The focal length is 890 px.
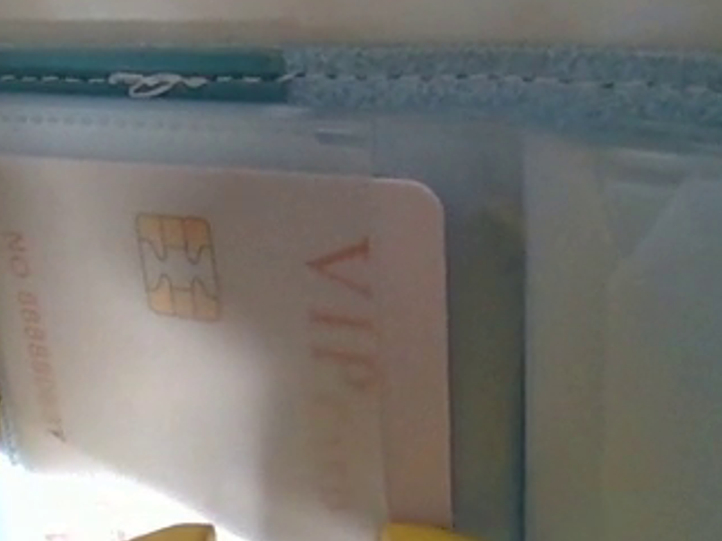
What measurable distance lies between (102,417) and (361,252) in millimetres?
41

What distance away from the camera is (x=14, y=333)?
0.102m

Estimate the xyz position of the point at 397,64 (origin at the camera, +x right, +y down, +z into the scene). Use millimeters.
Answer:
(3, -18, 79)

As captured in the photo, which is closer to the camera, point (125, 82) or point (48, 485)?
point (125, 82)

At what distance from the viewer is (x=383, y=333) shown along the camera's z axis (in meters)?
0.083

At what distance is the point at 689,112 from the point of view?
70mm

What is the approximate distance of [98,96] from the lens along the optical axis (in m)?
0.088

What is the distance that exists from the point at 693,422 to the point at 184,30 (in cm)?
5.9

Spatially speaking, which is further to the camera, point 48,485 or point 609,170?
point 48,485

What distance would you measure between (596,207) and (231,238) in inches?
1.33

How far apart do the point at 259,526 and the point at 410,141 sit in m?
0.048

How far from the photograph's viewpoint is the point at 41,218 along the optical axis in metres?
0.094

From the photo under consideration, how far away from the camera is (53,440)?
0.350ft

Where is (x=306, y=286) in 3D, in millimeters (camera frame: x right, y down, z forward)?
(-5, 1, 84)

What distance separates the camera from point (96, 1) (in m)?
0.090

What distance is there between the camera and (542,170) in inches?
2.89

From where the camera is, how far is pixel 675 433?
78 mm

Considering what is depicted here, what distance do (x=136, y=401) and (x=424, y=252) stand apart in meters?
0.040

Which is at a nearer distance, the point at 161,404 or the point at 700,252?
the point at 700,252

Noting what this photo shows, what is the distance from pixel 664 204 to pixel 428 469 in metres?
0.034

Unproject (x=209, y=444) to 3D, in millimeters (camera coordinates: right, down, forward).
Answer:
(-17, 19, 97)
